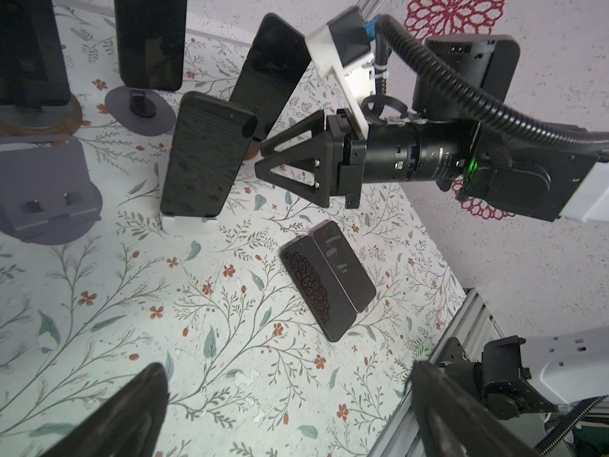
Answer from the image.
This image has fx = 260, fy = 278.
Is there a phone in view?
=> yes
Can you see a can?
=> no
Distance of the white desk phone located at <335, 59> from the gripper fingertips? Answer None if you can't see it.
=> None
